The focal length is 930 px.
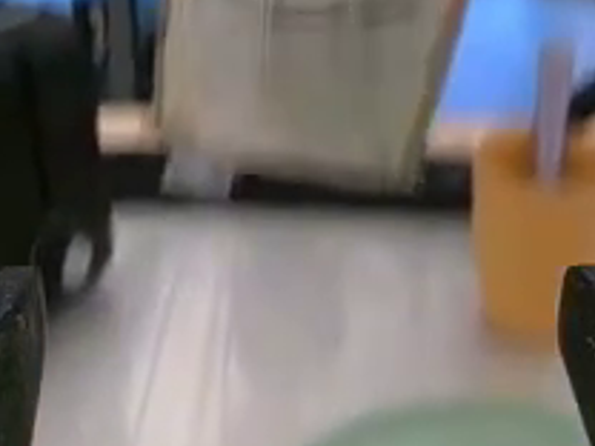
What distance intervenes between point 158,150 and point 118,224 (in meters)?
0.094

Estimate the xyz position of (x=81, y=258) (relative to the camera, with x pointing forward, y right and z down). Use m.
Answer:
(0.516, -0.122, 0.020)

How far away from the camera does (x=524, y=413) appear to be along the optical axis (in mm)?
427

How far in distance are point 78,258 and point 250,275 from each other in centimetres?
12.0

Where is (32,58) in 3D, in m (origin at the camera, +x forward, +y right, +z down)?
(0.455, -0.134, -0.083)

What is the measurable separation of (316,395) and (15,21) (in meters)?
0.248

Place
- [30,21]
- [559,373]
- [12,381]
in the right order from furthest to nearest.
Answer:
1. [559,373]
2. [30,21]
3. [12,381]

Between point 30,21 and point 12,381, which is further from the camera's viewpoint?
point 30,21

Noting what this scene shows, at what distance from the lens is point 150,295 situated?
56.7 cm

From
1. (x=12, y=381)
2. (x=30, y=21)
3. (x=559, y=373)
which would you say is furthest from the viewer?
(x=559, y=373)

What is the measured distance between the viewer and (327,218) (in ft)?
2.168

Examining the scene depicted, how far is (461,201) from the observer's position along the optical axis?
66.3cm

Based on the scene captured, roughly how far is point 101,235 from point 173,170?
0.513 feet

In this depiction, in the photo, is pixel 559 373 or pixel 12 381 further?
pixel 559 373

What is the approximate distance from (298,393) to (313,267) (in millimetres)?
126

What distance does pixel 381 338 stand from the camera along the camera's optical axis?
534mm

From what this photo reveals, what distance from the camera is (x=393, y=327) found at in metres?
0.546

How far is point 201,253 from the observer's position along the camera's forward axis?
24.14 inches

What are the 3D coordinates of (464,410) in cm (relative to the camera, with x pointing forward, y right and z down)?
(42.8, 7.3, 8.3)

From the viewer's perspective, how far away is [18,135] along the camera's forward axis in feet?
1.507

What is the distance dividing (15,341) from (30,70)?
1.266ft

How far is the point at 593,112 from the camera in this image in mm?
612
